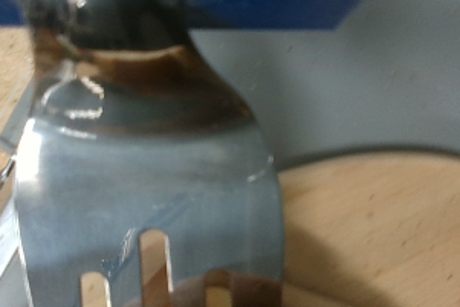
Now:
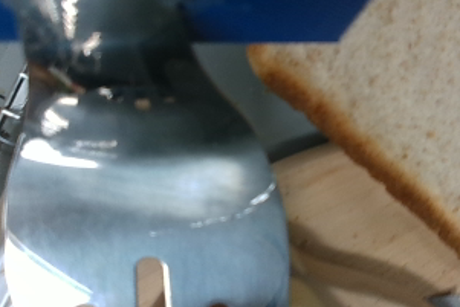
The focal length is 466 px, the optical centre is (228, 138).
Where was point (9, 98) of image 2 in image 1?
hidden
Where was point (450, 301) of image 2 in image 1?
out of view
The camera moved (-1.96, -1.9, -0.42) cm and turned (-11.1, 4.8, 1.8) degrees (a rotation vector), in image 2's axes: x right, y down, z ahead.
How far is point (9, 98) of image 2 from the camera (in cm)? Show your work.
Same point in image 1: hidden, so can't triangulate
Depth by eye ≈ 25.0 cm
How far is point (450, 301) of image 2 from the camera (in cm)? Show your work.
Same point in image 1: out of view, so can't triangulate
Depth by eye ≈ 15.4 cm
